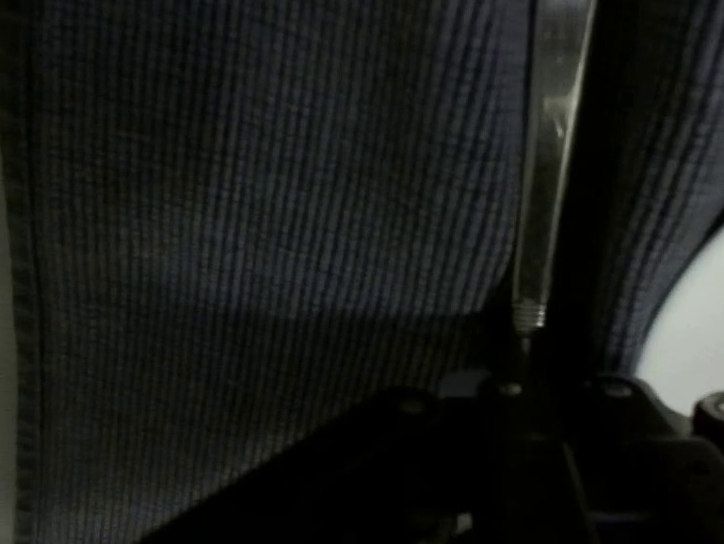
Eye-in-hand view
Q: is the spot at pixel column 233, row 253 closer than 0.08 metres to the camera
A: nope
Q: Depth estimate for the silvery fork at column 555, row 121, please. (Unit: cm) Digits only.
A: 14.5
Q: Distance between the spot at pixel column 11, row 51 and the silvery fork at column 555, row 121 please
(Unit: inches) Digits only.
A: 4.7
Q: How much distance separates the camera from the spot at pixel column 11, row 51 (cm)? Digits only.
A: 15.9
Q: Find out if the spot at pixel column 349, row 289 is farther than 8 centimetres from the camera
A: yep
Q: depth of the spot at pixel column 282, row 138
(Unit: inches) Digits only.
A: 6.2
